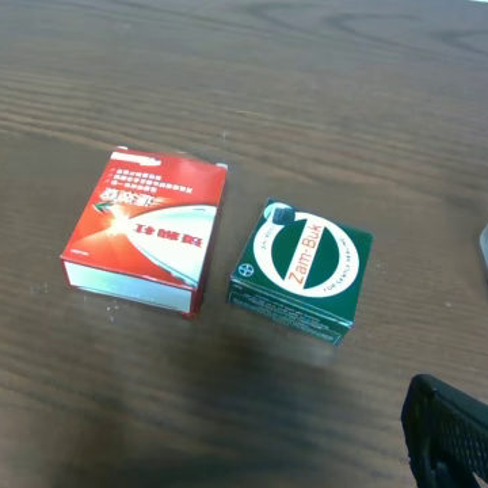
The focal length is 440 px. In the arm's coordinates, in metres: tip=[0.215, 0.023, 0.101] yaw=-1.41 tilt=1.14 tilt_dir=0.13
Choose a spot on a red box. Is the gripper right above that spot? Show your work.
Red box: at (137, 244)
Going straight down, the gripper lands: below the image
Error right in the image ≈ -0.019 m
Error up in the image ≈ 0.109 m
Image right, in the arm's axes = (cos(yaw), sin(yaw)) = (cos(-1.41), sin(-1.41)) = (0.160, -0.987)
Image up, in the arm's axes = (-sin(yaw), cos(yaw)) = (0.987, 0.160)
Move = error right × image right + error up × image up = -0.019 × (0.160, -0.987) + 0.109 × (0.987, 0.160) = (0.105, 0.036) m
Goal = tip + move = (0.215, 0.023) + (0.105, 0.036) = (0.320, 0.059) m
Length of the move = √(0.105² + 0.036²) = 0.111 m
Lined up (within 0.02 m)? 0.111 ≥ 0.02, so no
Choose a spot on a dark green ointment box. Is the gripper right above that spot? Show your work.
Dark green ointment box: at (300, 266)
Going straight down, the gripper lands: below the image
Error right in the image ≈ 0.065 m
Error up in the image ≈ 0.101 m
Image right, in the arm's axes = (cos(yaw), sin(yaw)) = (cos(-1.41), sin(-1.41)) = (0.160, -0.987)
Image up, in the arm's axes = (-sin(yaw), cos(yaw)) = (0.987, 0.160)
Move = error right × image right + error up × image up = 0.065 × (0.160, -0.987) + 0.101 × (0.987, 0.160) = (0.110, -0.048) m
Goal = tip + move = (0.215, 0.023) + (0.110, -0.048) = (0.325, -0.025) m
Length of the move = √(0.110² + (-0.048)²) = 0.120 m
Lined up (within 0.02 m)? 0.120 ≥ 0.02, so no
